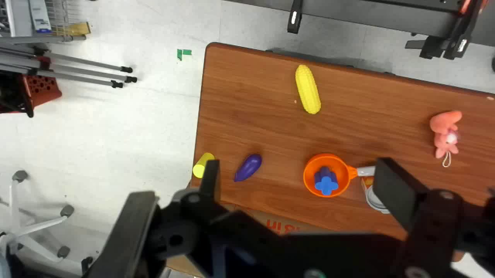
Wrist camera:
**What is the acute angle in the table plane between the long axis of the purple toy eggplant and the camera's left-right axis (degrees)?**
51

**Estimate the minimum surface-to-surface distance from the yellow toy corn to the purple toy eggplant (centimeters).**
14

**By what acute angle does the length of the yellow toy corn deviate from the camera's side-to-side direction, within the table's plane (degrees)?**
68

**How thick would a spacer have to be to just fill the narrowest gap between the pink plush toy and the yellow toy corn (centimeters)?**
19

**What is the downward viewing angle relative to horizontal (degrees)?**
66

